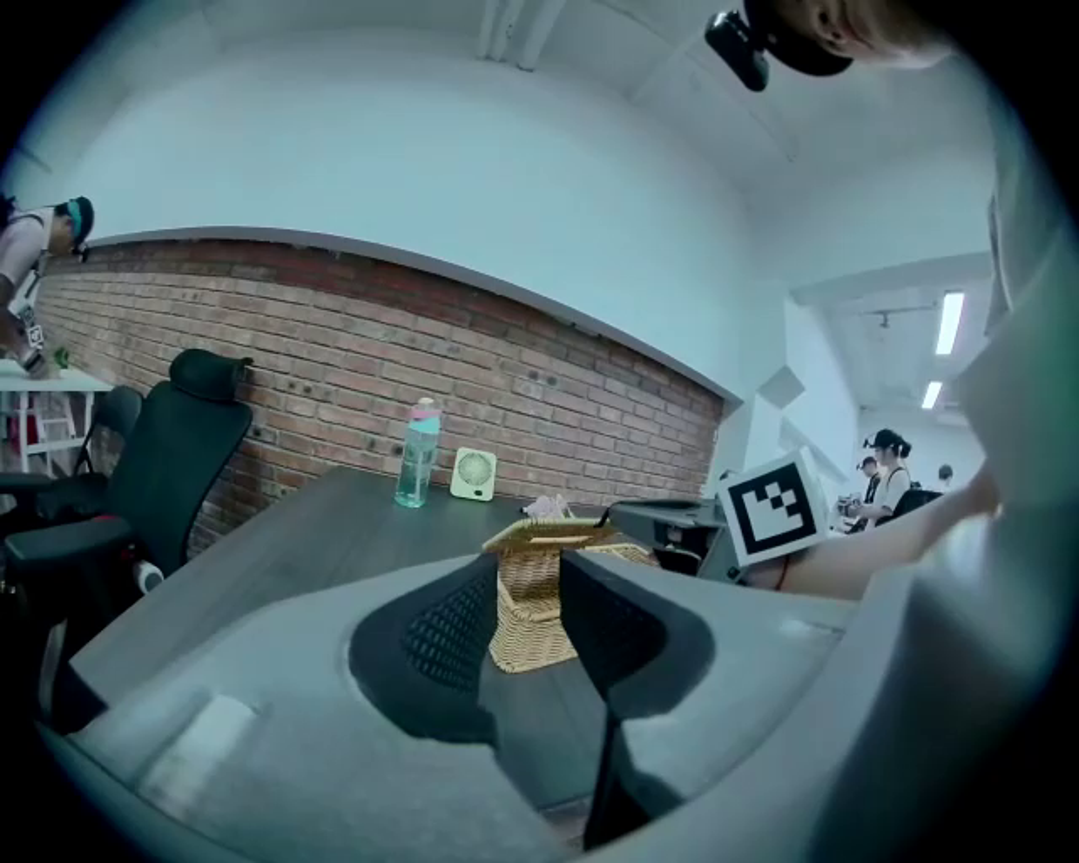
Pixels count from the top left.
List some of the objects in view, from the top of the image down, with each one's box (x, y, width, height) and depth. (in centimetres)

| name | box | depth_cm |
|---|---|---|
| teal water bottle | [395, 398, 45, 109] | 59.2 |
| white square fan | [450, 447, 47, 54] | 80.9 |
| wicker basket | [484, 517, 172, 156] | 22.0 |

